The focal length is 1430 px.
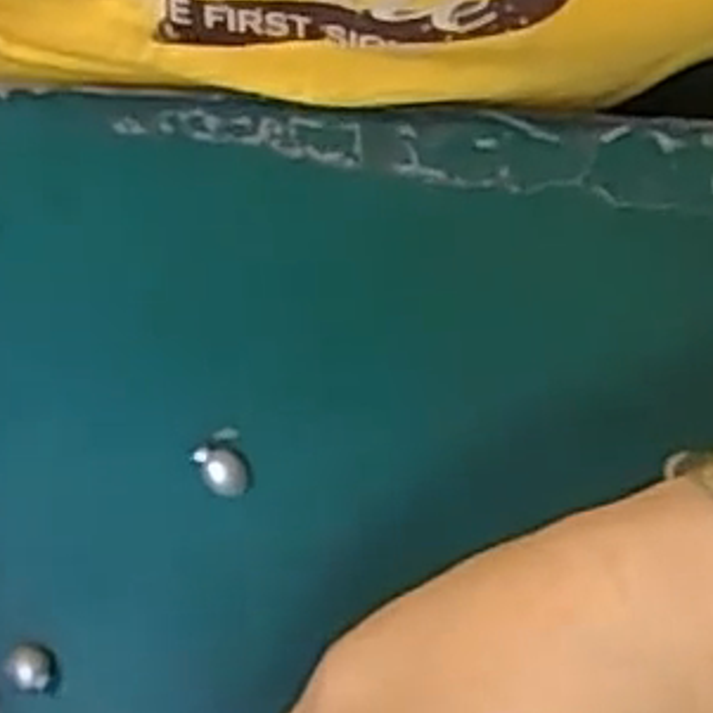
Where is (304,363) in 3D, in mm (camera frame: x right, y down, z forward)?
(-10, 1, 278)

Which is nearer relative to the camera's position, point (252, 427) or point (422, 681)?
point (422, 681)

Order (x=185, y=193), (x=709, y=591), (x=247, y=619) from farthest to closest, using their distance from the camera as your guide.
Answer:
1. (x=185, y=193)
2. (x=247, y=619)
3. (x=709, y=591)

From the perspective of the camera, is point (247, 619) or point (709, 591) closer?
point (709, 591)

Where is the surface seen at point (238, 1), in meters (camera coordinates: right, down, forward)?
(-0.022, -0.064, 0.258)

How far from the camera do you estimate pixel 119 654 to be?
0.861 ft

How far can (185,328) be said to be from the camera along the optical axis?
11.08 inches

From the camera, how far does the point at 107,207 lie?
28.8 centimetres

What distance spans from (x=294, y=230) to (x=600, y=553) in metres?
0.110

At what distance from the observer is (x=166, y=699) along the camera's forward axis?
0.258 meters

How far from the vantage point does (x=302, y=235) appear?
11.25 inches

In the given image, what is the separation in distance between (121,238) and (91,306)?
1.5cm

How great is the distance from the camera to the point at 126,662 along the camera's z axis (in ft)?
0.859

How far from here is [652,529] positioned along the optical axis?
20.3cm

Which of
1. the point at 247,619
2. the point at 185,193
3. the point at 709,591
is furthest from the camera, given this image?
the point at 185,193

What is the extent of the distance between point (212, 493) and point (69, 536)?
0.027 m

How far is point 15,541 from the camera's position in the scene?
27.1 cm

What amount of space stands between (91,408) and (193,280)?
0.103 ft

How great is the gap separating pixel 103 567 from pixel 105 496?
1.3 centimetres

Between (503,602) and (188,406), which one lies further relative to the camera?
(188,406)

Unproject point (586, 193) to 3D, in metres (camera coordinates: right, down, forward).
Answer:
(0.046, -0.033, 0.286)

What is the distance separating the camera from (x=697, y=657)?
7.47 inches

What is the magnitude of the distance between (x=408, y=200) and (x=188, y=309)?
4.9cm
